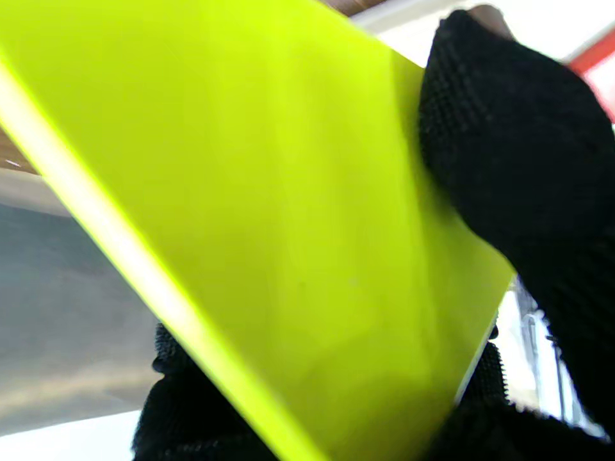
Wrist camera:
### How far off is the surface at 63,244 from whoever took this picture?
Somewhere near 368 millimeters.

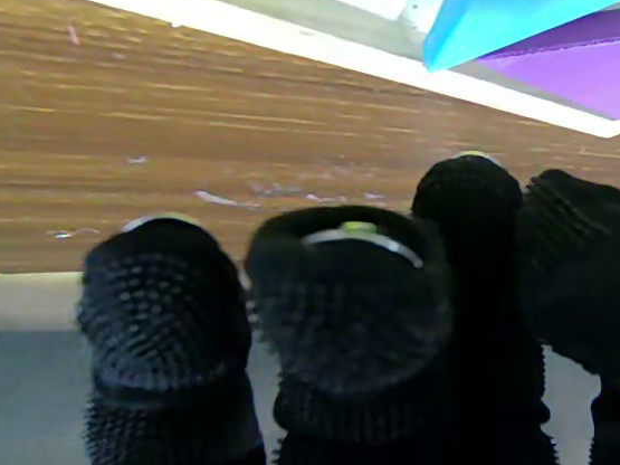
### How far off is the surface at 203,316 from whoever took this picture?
Somewhere near 88 millimeters.

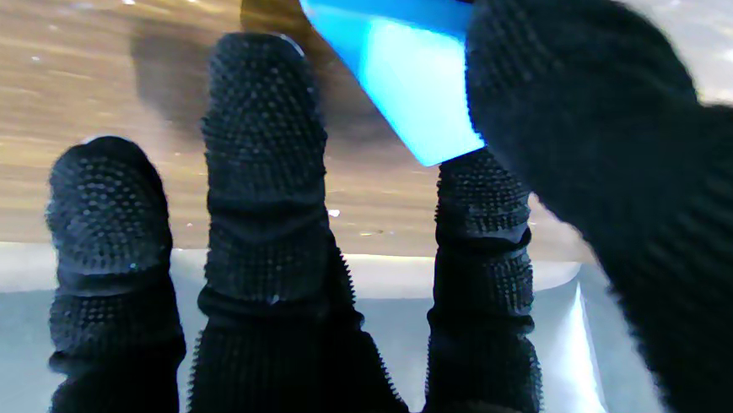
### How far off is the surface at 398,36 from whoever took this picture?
Somewhere near 78 millimeters.

